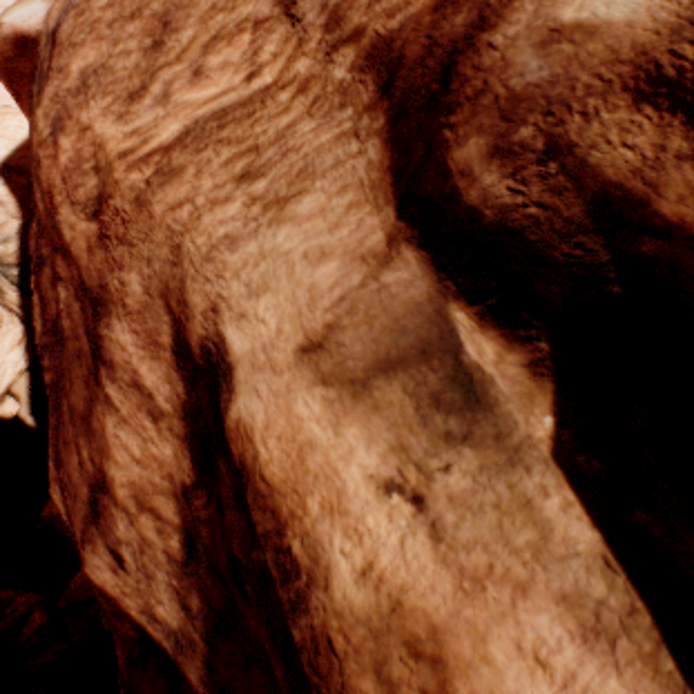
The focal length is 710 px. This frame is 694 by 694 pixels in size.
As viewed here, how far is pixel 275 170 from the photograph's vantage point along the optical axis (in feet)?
15.3

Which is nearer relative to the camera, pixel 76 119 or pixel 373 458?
pixel 373 458

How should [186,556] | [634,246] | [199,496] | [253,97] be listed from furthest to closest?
[186,556] → [199,496] → [253,97] → [634,246]

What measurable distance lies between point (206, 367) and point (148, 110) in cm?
210

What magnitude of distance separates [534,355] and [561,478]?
62 centimetres

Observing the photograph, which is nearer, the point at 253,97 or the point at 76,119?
the point at 253,97

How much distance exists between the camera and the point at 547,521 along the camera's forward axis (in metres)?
3.78

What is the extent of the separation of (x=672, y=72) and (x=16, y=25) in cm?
707

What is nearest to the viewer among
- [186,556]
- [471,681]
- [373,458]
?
[471,681]

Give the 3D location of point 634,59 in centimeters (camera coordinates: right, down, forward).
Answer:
(129, -130, 314)

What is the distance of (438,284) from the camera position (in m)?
4.15

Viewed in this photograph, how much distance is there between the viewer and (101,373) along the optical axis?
19.8 feet

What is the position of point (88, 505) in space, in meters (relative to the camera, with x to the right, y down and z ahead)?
(-2.48, 1.45, 6.98)

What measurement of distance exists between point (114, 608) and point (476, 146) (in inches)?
238

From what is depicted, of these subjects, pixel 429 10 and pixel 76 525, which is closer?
pixel 429 10

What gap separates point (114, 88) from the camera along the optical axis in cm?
554

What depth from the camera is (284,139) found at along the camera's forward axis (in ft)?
15.6

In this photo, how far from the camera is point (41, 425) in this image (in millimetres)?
19233

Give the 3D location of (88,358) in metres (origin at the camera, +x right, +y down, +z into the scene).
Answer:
(-2.34, 0.08, 6.38)

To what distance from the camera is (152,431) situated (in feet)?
19.0

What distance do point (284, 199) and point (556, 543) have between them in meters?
2.48

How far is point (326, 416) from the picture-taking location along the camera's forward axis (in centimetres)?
410

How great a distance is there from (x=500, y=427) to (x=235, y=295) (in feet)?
5.81
